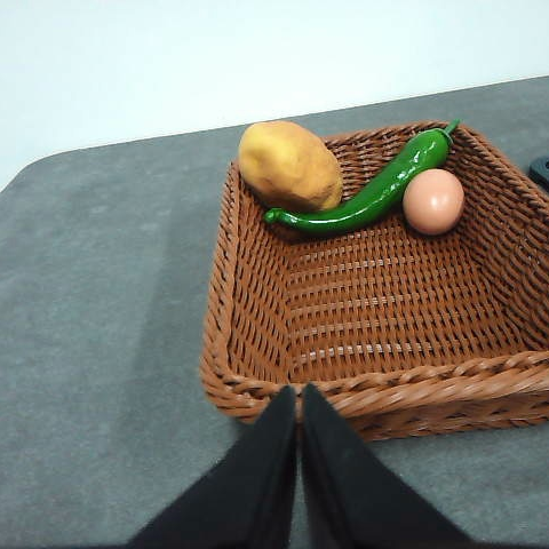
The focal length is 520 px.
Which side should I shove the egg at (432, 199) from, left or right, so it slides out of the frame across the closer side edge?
left

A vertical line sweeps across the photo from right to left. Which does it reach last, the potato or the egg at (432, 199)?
the potato

